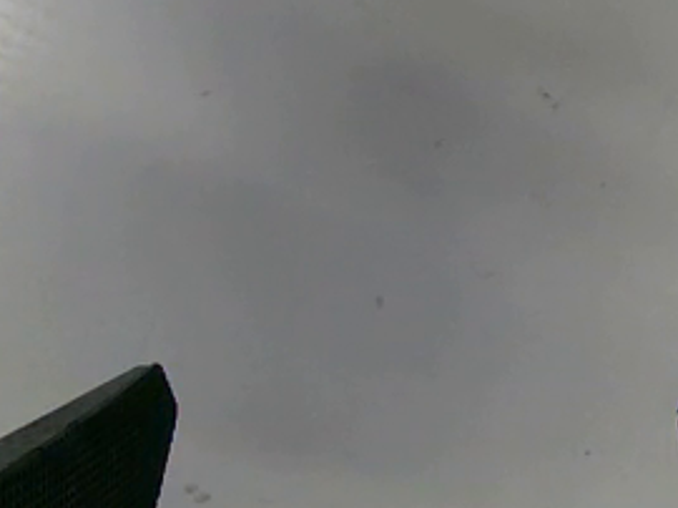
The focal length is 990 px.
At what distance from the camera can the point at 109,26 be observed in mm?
247

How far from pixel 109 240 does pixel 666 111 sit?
0.531 ft

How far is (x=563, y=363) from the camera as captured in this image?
313 mm

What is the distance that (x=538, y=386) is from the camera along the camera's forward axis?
1.034ft

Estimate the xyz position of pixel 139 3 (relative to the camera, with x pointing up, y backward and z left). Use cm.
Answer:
(6.0, -24.6, 4.8)

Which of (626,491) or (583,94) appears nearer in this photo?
(583,94)

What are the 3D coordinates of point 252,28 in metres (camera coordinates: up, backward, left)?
(0.056, -0.253, 0.021)

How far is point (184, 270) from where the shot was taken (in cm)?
27.7

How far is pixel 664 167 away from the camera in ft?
0.948

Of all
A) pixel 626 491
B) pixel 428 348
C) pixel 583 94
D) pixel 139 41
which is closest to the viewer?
pixel 139 41

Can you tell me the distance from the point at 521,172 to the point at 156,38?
0.349ft

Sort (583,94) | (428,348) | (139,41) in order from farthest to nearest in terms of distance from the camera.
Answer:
(428,348) > (583,94) > (139,41)

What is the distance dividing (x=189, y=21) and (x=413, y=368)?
0.123m

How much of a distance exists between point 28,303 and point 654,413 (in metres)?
0.203

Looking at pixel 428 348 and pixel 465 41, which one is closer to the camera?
pixel 465 41

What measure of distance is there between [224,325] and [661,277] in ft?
0.450

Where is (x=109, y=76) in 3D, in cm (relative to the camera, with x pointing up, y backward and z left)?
(4.4, -25.2, 5.6)

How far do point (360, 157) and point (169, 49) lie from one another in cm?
5.7

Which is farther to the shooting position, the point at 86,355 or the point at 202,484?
the point at 202,484

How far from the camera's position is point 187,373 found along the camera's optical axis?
291 millimetres

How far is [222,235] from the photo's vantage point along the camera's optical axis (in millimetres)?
275

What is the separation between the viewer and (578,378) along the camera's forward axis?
0.317 meters

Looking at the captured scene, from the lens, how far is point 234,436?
30.3 centimetres
